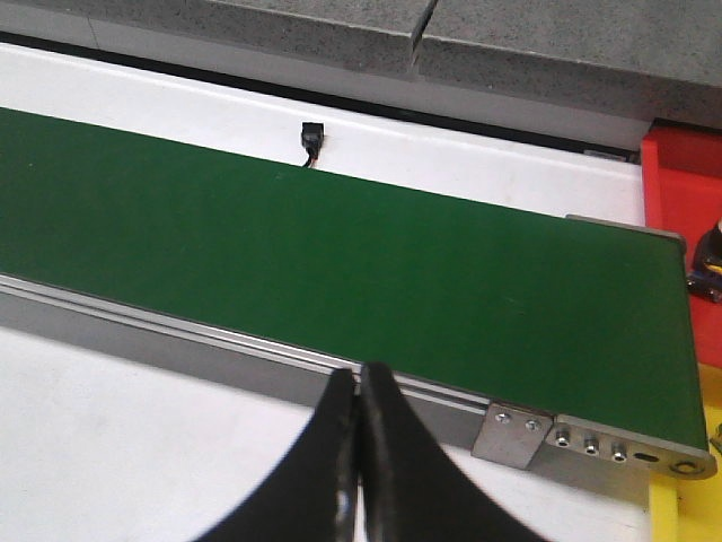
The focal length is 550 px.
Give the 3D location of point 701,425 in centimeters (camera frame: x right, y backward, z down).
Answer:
(17.6, -28.8, 8.6)

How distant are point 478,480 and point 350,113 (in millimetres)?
377

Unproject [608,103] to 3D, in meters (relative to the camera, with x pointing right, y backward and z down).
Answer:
(0.218, -0.488, -0.134)

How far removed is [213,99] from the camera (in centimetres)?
58.3

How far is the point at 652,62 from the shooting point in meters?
0.469

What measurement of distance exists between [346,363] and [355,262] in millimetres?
72

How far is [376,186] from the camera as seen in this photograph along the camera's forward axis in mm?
400

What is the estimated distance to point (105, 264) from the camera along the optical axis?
1.151ft

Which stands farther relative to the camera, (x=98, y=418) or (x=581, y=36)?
(x=581, y=36)

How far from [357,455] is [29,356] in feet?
1.230

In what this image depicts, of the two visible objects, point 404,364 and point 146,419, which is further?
point 146,419

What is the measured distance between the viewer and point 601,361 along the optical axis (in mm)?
311

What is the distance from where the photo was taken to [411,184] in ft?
1.656

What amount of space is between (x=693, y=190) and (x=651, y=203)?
8.5 cm

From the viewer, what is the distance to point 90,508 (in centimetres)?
32.4

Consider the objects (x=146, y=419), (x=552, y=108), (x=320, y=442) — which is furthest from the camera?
(x=552, y=108)

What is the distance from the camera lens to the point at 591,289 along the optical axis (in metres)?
0.344

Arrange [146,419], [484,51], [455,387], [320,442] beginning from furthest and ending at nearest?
[484,51] > [146,419] > [455,387] > [320,442]

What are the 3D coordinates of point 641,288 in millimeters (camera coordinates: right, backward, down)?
(175, -345, 19)

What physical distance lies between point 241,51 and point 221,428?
386mm

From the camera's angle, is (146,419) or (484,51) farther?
(484,51)

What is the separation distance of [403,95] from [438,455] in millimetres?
511

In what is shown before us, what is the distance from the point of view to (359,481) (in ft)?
0.289
